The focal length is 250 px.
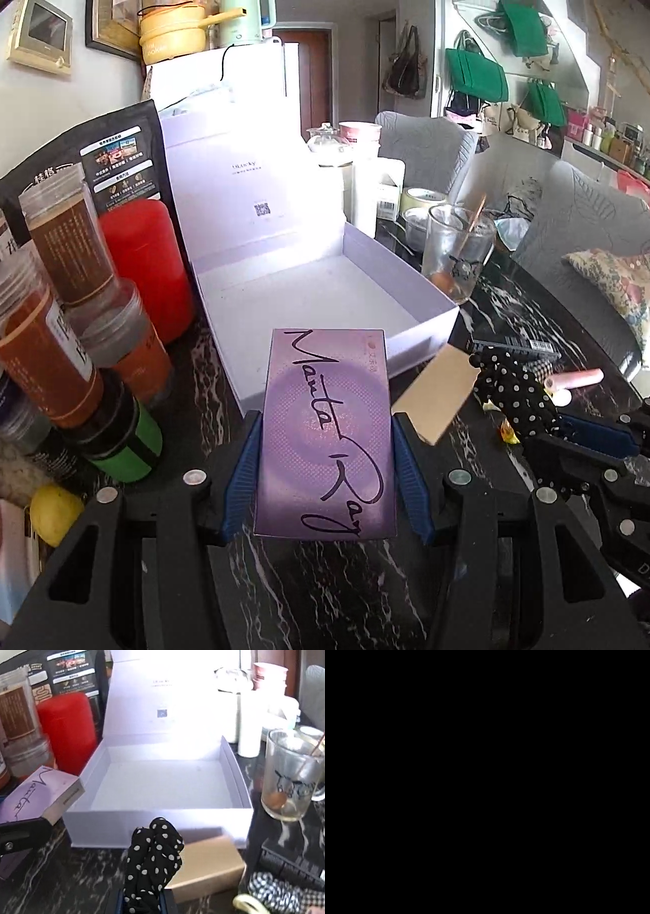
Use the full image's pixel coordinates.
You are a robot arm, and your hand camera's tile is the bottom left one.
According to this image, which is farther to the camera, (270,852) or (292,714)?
(292,714)

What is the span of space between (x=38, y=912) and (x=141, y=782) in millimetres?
257

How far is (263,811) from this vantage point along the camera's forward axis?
1.114 ft

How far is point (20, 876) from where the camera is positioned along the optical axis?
25.7cm

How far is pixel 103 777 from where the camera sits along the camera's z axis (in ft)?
1.411

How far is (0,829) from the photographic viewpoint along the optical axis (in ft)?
0.373

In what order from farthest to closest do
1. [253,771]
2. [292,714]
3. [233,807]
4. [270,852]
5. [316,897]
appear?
[292,714] > [253,771] > [233,807] > [270,852] > [316,897]

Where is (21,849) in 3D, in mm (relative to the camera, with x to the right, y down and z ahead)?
(-82, 37, 123)

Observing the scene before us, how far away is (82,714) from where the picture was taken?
389 millimetres

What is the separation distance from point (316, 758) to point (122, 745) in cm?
33.1

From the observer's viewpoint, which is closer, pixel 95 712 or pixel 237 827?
pixel 237 827

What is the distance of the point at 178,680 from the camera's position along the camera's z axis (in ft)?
1.605

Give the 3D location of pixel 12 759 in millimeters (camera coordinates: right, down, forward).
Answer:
(-214, -41, 311)

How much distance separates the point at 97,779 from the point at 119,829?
0.485 ft

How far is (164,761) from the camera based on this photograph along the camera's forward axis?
46.5 centimetres

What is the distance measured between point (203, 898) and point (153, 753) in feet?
0.978

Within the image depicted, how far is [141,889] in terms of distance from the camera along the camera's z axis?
10.7 cm

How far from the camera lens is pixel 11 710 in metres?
0.297

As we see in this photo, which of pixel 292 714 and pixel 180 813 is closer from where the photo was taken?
pixel 180 813

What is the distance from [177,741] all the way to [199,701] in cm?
9.6

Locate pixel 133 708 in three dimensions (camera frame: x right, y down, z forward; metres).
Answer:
(-0.054, -0.146, 0.470)

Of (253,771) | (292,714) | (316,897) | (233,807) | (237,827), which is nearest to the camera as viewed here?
(316,897)

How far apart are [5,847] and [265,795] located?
0.316 meters
